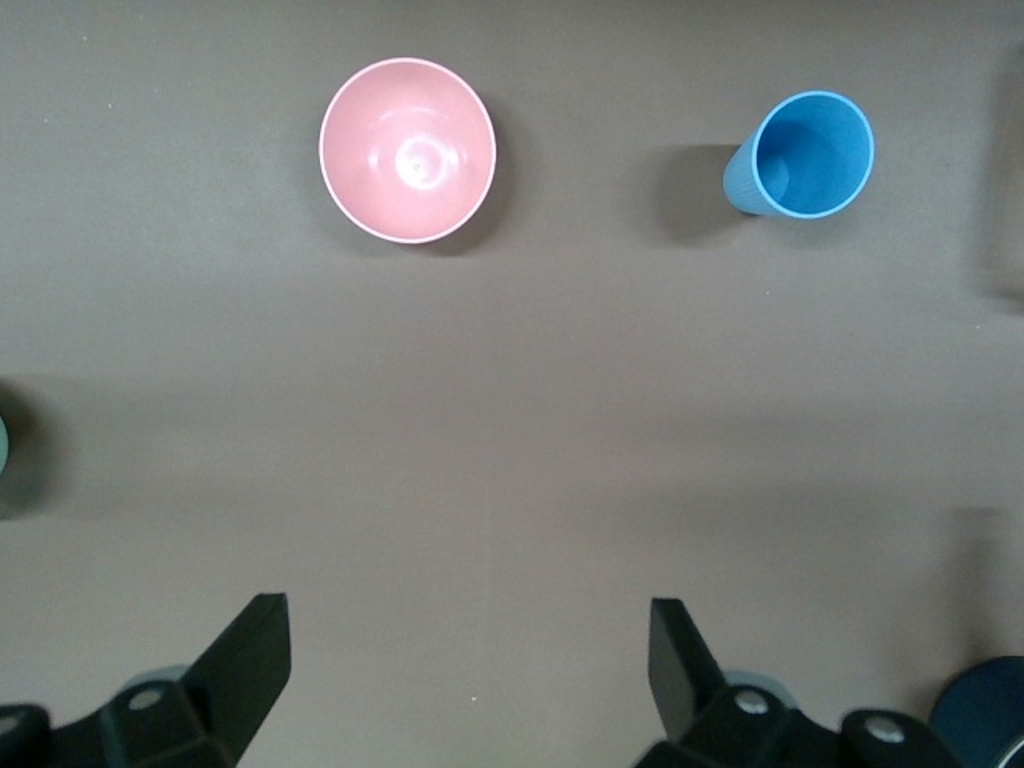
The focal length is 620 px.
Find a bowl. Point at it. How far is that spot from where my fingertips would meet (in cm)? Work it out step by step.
Where the fingertips would meet: pixel (475, 611), depth ≈ 16.4 cm
Bowl: pixel (407, 132), depth ≈ 50.6 cm
Forward = object depth − fingertip depth = 50.6 − 16.4 = 34.2 cm
Right of the fingertips ≈ -7.8 cm
Down from the fingertips ≈ -26.9 cm
Distance = √(forward² + right² + down²) = √(34.2² + (-7.8)² + (-26.9)²) = 44.2 cm
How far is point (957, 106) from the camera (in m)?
0.510
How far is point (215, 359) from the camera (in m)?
0.557
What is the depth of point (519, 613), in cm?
59.3
